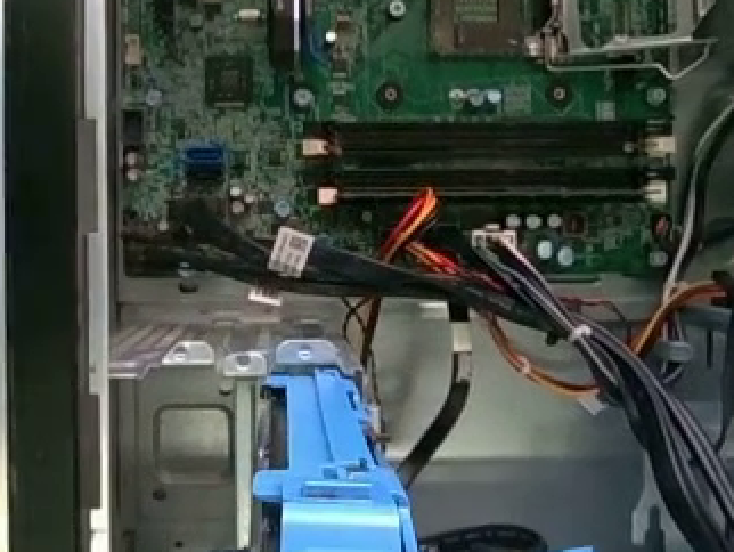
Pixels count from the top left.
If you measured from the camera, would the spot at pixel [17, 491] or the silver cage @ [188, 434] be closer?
The spot at pixel [17, 491] is nearer.

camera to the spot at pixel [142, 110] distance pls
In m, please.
It's about 0.39 m away.

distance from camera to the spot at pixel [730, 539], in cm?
31 cm or so.

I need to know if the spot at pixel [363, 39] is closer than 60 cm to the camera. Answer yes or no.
Yes.

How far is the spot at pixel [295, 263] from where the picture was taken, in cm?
Roughly 33 cm from the viewpoint.

